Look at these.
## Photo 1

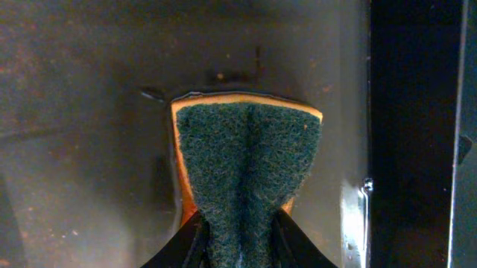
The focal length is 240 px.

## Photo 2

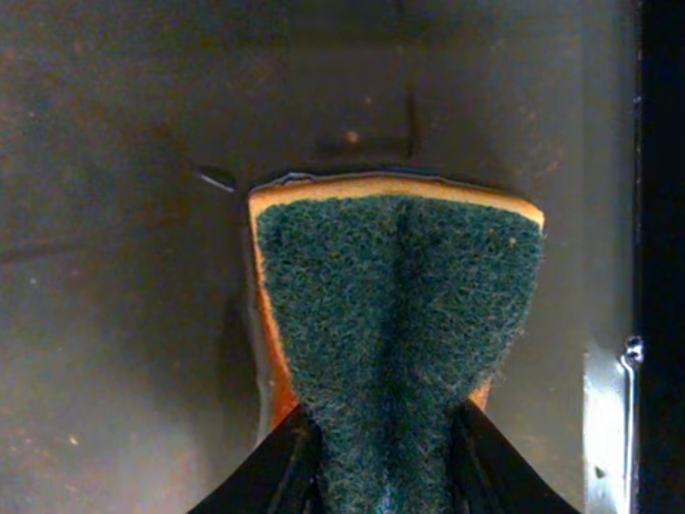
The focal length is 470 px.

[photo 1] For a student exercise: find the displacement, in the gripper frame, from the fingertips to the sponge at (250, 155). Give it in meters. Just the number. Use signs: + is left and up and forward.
[-0.004, 0.025, 0.007]
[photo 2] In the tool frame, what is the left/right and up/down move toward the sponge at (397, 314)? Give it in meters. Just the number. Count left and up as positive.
[-0.003, 0.024]
